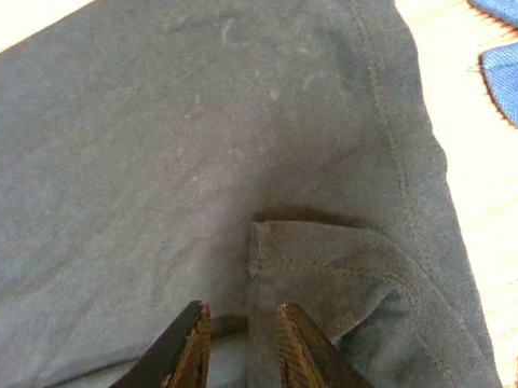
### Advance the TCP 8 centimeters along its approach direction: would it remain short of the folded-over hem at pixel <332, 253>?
No

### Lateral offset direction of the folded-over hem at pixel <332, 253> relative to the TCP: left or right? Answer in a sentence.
Compared with the jaws, the folded-over hem at pixel <332, 253> is off to the right.

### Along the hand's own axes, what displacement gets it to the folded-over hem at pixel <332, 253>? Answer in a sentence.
In the end effector's own frame, reaching the folded-over hem at pixel <332, 253> takes a move of 4.1 centimeters to the right, 2.0 centimeters down and 6.2 centimeters forward.

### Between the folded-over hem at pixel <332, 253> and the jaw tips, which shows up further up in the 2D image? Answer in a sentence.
The folded-over hem at pixel <332, 253> is further up in the 2D image.

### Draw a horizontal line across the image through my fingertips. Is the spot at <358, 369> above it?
No.

